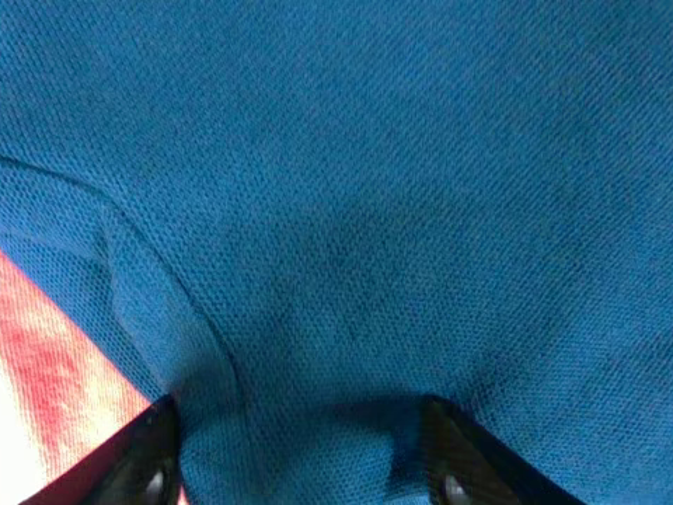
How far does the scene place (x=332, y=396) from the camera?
0.090 meters

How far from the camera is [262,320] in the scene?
0.283ft

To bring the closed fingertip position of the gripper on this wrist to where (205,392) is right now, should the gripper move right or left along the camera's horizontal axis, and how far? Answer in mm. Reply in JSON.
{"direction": "left", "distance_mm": 20}

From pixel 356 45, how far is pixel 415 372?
0.217 ft

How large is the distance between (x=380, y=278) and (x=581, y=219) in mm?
43

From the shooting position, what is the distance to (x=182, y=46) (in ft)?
0.284

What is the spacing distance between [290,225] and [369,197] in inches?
0.64

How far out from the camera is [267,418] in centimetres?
8.7

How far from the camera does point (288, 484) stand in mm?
87

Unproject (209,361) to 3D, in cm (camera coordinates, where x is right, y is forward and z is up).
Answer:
(-2.4, 8.6, -2.1)

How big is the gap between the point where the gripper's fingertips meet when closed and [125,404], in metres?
0.043

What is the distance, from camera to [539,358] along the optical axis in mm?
93

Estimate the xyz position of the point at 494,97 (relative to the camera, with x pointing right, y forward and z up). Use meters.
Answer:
(0.032, 0.093, 0.031)

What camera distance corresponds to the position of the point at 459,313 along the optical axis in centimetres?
9.2

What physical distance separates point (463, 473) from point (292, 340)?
1.45 inches

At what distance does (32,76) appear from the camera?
0.272ft

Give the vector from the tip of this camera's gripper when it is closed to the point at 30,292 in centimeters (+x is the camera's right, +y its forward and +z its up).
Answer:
(-6.4, 0.3, 2.6)

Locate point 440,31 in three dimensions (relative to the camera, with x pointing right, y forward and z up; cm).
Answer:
(2.1, 9.1, 4.4)

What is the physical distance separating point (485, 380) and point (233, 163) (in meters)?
0.066

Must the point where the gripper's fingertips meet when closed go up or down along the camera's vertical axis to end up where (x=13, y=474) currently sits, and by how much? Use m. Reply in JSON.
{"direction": "down", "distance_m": 0.018}

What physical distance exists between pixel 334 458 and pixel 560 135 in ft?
0.257

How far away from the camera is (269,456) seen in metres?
0.087
